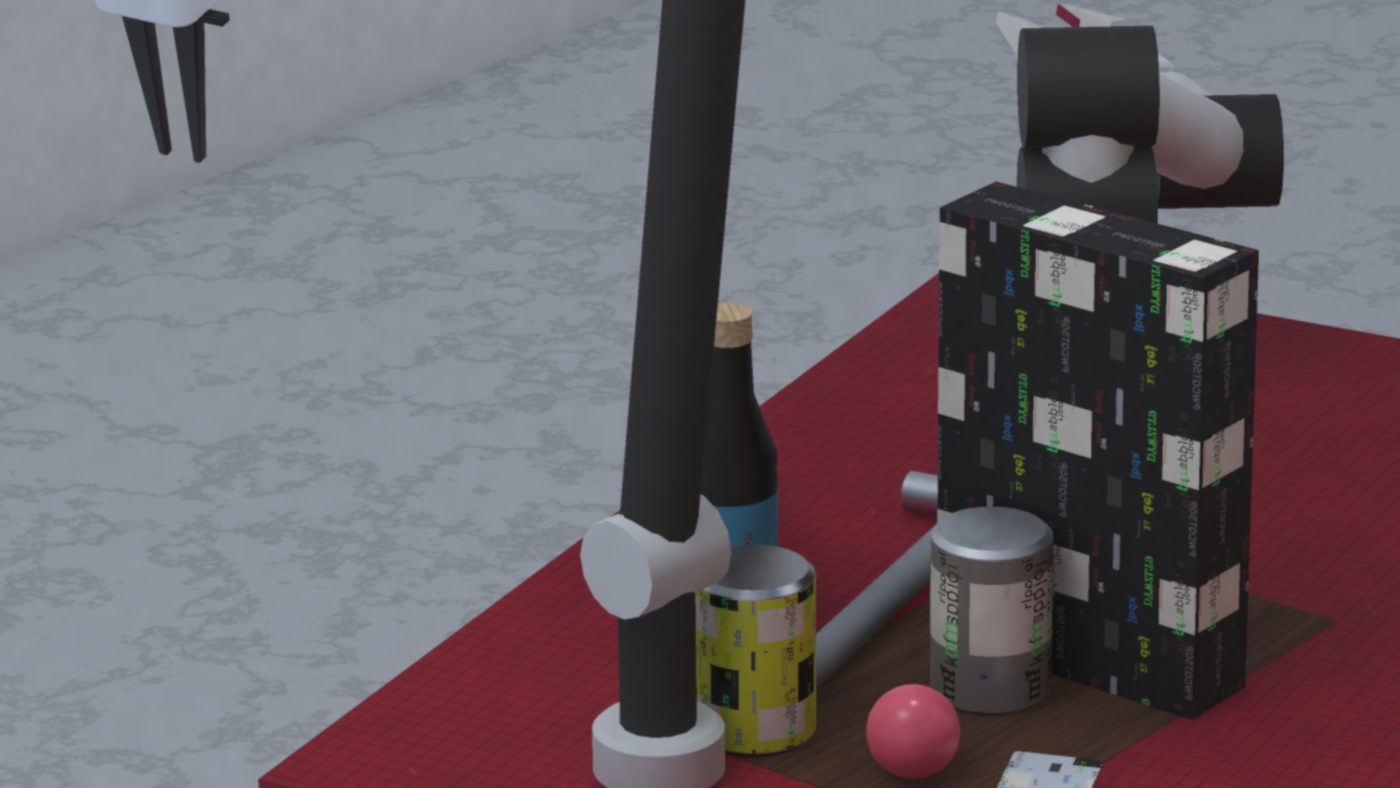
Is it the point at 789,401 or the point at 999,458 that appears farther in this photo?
the point at 789,401

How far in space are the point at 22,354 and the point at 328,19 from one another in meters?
0.838

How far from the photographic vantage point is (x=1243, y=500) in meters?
3.202

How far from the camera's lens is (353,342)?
20.157 ft

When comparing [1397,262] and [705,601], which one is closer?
[705,601]

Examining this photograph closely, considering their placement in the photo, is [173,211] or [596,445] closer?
[596,445]

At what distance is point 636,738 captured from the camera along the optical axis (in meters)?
3.125

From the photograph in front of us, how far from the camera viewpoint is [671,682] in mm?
3112

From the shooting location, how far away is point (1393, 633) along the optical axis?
10.925 ft

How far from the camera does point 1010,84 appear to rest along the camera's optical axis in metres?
6.957

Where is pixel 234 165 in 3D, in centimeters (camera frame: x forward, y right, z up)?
(669.1, -58.7, 28.8)

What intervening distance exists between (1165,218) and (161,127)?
10.824ft

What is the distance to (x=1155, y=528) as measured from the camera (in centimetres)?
318.8

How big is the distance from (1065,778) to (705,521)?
0.878 feet

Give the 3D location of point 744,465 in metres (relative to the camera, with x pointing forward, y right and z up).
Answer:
(3.229, 0.027, -0.044)

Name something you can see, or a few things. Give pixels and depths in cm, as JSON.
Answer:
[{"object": "can", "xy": [760, 650], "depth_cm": 314.6}]

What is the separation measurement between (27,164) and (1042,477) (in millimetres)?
3333

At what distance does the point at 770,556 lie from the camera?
318.0 centimetres
